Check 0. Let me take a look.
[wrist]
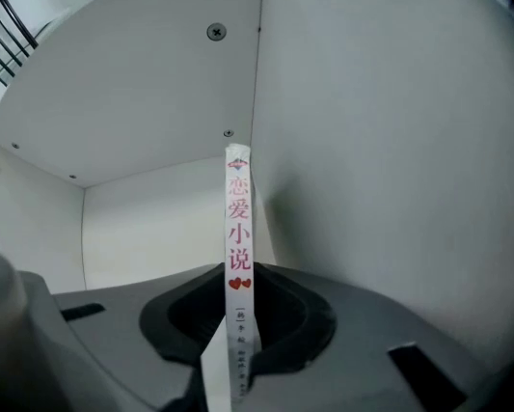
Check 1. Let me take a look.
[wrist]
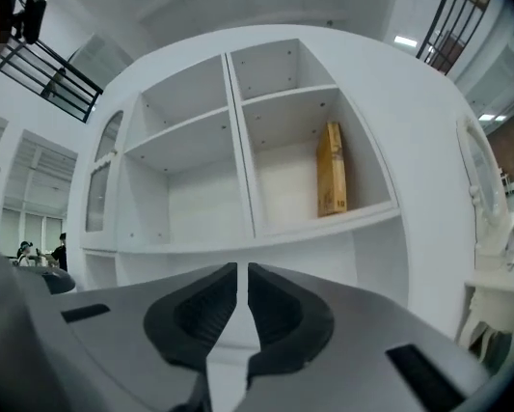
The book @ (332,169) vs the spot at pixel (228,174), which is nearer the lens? The book @ (332,169).
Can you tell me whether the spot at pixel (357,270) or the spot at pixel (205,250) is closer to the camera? The spot at pixel (205,250).
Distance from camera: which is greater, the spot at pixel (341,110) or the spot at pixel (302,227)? The spot at pixel (341,110).
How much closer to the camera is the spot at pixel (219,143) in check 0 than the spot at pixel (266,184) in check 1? 0.327 m.
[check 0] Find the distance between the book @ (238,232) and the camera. 0.098 m.
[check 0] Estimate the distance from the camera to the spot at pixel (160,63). 0.071 m.
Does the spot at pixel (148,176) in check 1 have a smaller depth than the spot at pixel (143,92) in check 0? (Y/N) N.
